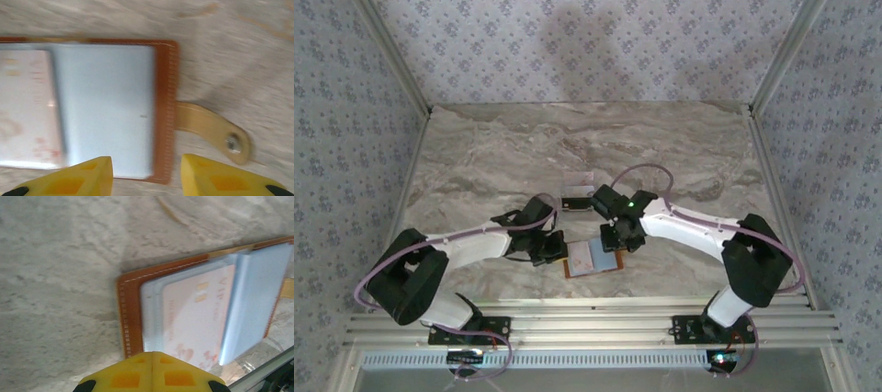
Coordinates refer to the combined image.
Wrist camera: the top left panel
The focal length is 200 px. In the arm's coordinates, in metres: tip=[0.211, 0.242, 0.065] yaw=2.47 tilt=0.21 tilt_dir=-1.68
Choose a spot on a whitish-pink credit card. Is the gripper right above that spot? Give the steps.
Whitish-pink credit card: at (18, 108)
Spot straight below the gripper: (154, 122)
Gap right in the picture: about -0.094 m
Gap up in the picture: about 0.010 m
Picture right, in the arm's axes = (cos(yaw), sin(yaw)) = (cos(2.47), sin(2.47)) = (-0.783, 0.622)
Picture up, in the arm's axes = (-sin(yaw), cos(yaw)) = (-0.622, -0.783)
Move = gap right * picture right + gap up * picture up = -0.094 * (-0.783, 0.622) + 0.010 * (-0.622, -0.783) = (0.067, -0.066) m
Target = tip + move = (0.211, 0.242) + (0.067, -0.066) = (0.278, 0.176) m
Distance to move = sqrt(0.067^2 + (-0.066)^2) = 0.094 m
Lined up (within 0.02 m)? 0.094 >= 0.02, so no
